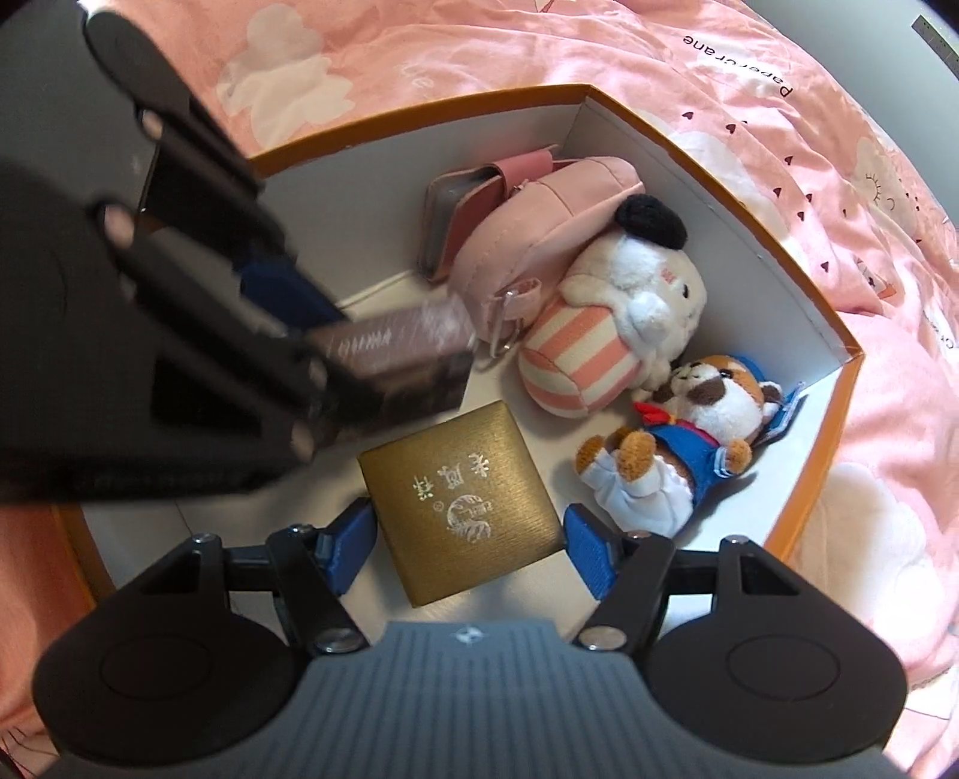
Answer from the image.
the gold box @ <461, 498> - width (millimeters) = 52
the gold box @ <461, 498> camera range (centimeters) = 13.7
